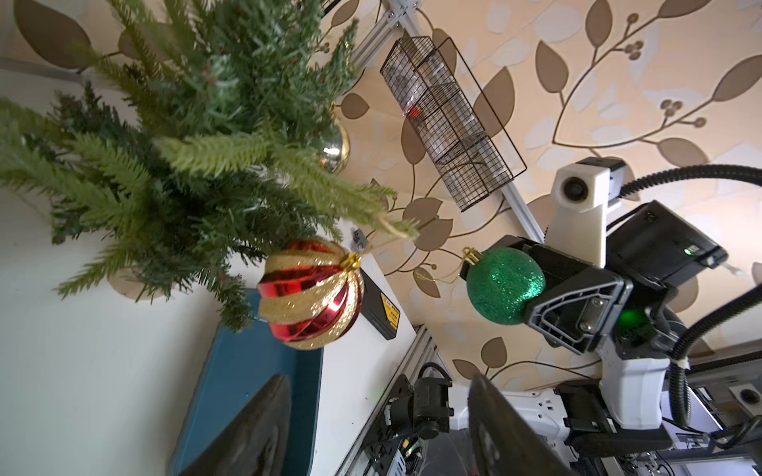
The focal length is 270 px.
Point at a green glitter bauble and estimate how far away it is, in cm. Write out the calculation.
Pixel: (506, 278)
Edge pixels: (483, 316), (523, 252)
Apparent span = √((523 − 483)² + (316 − 252)²) = 75 px
True span ≈ 5.6 cm
Distance = focal length × true span ÷ apparent span = 270 × 5.6 ÷ 75 = 20.2 cm
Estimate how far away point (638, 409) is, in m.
0.35
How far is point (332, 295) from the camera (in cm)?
16.8
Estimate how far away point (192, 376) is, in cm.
35.2
